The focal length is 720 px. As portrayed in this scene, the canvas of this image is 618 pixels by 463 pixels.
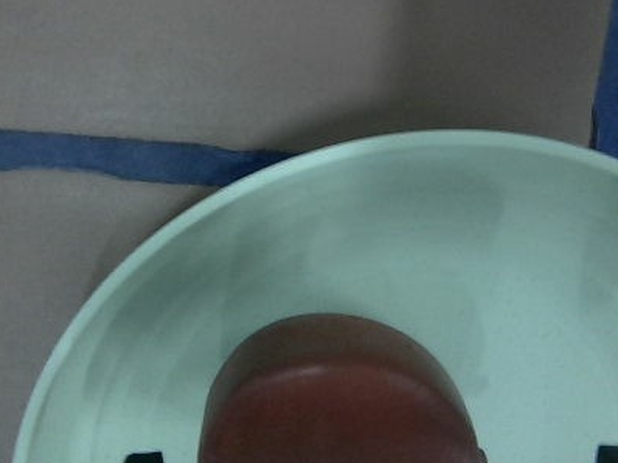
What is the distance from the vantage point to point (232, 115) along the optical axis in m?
0.170

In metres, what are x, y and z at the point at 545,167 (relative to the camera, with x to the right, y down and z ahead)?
(0.052, -0.014, 0.156)

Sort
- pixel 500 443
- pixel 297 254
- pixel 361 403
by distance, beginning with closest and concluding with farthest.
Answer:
1. pixel 361 403
2. pixel 297 254
3. pixel 500 443

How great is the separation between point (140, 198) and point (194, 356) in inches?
1.63

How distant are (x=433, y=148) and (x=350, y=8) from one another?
40mm

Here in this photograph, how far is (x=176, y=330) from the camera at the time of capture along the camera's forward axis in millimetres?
175

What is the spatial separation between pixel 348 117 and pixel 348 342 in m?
0.053

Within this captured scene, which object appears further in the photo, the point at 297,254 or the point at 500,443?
the point at 500,443

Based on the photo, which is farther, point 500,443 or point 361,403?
point 500,443

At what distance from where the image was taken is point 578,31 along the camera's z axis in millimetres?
168

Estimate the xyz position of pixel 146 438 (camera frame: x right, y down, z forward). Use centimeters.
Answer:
(-4.1, 5.3, 18.5)

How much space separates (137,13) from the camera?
0.162m

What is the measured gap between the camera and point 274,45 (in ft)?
0.543

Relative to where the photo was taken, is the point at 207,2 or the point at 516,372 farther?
the point at 516,372

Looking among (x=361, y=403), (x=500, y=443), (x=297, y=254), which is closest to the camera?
(x=361, y=403)

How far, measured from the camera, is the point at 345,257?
0.176 meters

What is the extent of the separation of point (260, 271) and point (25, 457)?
0.067 meters

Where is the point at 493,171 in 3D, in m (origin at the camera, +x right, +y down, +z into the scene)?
(0.041, -0.013, 0.160)

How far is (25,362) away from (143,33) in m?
0.089

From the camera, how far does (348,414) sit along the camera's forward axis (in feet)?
0.493

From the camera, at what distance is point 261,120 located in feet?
0.559

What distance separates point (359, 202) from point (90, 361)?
0.072 meters

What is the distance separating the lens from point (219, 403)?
15.4 cm
